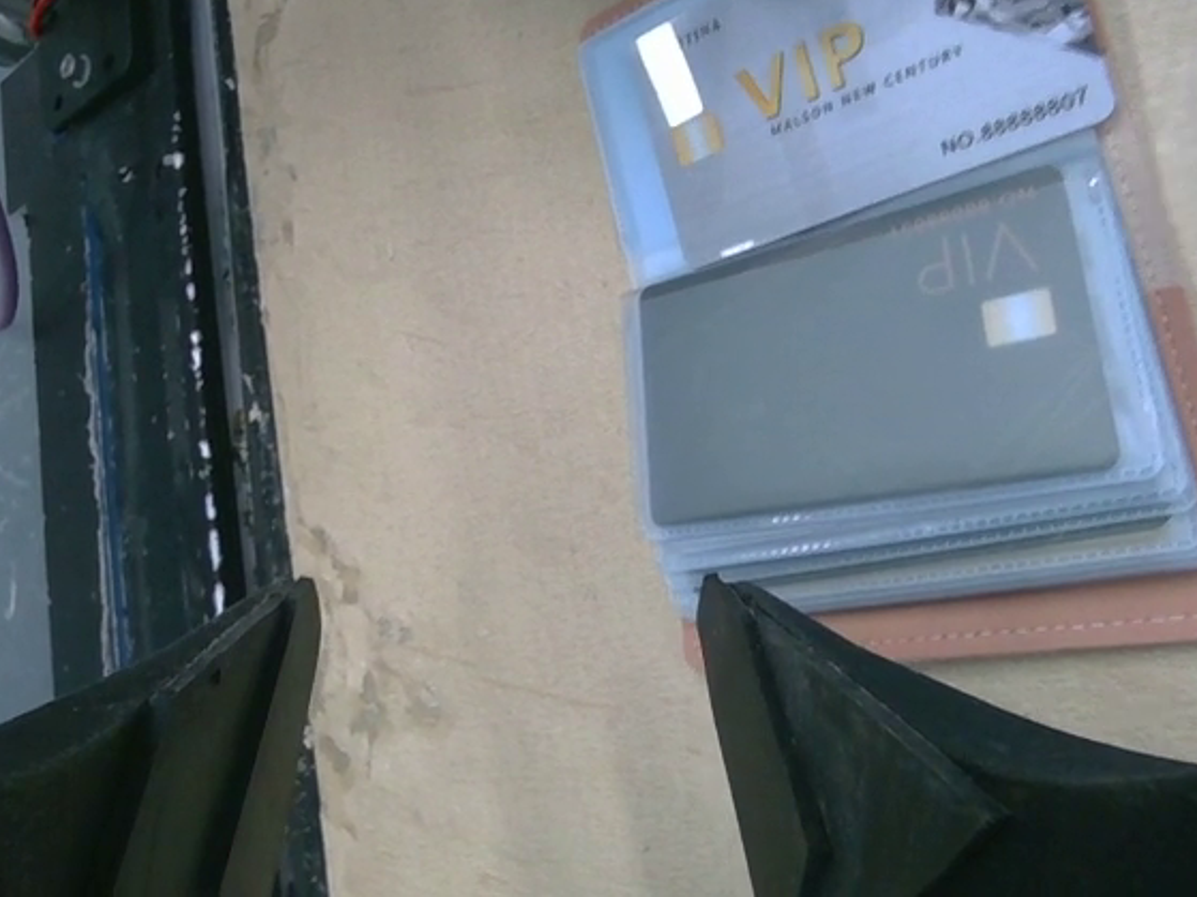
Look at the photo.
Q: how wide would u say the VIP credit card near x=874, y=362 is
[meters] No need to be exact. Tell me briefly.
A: About 0.05m.
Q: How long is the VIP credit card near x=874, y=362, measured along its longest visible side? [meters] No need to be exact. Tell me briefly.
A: Somewhere around 0.08m.
